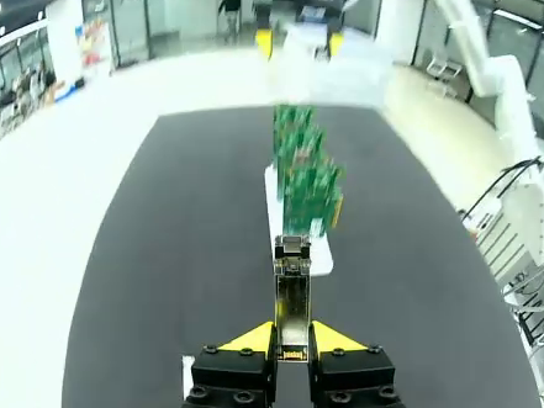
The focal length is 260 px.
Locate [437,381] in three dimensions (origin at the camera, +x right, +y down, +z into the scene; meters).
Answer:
(0.198, 0.215, 0.213)

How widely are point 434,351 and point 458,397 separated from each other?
76 millimetres

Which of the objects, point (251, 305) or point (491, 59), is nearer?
point (251, 305)

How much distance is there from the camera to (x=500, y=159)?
2196 millimetres

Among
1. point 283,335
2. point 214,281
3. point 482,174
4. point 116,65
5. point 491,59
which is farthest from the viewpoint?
point 116,65

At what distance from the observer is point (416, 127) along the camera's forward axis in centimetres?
249.1

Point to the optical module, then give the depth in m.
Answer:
[294,285], 0.106 m

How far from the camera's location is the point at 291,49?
2.54 m

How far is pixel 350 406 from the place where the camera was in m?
0.05

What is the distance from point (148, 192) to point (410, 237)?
48.6 cm

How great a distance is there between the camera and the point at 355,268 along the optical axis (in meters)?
0.35

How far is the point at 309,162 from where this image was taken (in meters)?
0.27

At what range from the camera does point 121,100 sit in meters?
3.22

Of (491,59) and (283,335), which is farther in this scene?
(491,59)

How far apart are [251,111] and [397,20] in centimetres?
523.5

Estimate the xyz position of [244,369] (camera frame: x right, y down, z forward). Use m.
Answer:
(-0.009, 0.049, 0.067)

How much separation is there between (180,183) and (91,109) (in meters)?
4.11

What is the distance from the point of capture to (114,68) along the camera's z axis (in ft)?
14.74
